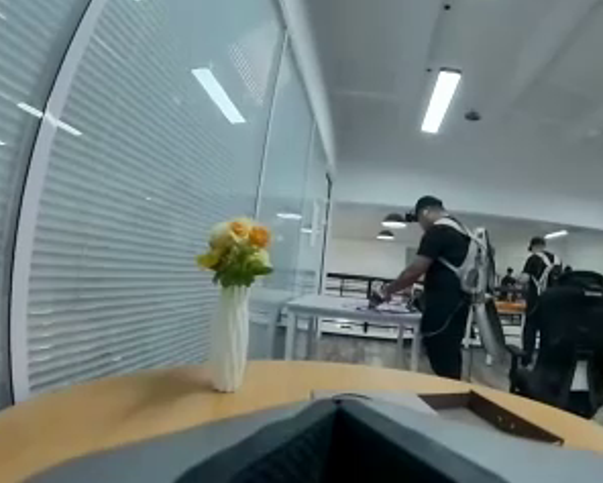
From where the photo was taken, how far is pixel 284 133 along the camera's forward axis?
1.823 m

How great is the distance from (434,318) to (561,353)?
808 mm

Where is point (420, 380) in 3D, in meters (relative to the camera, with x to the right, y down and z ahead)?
(0.294, 0.349, 0.691)

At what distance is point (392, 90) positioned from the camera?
376.4 cm

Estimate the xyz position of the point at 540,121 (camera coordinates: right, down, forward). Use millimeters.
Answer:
(3453, -1814, 3572)

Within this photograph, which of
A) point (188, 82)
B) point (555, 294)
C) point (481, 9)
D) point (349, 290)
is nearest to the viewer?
point (188, 82)

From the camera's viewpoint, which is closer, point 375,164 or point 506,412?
point 506,412

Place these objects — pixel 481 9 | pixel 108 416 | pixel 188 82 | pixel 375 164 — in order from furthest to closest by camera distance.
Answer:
pixel 375 164
pixel 481 9
pixel 188 82
pixel 108 416

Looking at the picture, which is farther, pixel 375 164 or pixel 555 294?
pixel 375 164

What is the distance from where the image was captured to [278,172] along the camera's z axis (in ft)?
5.860

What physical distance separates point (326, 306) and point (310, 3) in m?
2.246

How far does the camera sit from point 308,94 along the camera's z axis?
2.296 m

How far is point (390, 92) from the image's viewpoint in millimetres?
3816

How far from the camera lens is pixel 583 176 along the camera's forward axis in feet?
12.158

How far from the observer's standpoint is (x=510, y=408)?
0.505 m

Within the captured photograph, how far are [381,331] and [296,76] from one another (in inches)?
151.81

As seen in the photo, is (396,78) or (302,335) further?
(396,78)

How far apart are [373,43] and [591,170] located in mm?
4058

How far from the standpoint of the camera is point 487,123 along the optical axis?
4.023 metres

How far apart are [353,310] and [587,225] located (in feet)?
14.914

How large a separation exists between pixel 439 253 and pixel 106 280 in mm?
1844

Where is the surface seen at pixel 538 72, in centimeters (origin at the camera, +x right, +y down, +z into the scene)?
(276.9, -207.0, 278.6)

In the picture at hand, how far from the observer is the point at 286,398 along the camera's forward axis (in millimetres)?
552
